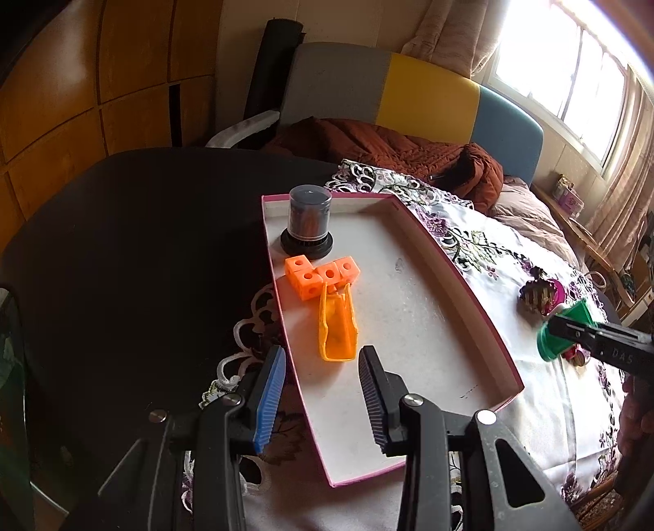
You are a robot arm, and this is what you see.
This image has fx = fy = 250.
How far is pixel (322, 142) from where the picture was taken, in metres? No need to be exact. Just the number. 0.66
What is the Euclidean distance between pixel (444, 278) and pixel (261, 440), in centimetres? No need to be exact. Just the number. 26
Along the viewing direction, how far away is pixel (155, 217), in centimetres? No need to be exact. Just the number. 29
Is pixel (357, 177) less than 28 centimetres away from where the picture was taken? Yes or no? no
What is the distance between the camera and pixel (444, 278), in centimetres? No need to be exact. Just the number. 26
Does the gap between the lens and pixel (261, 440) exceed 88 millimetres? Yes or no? no
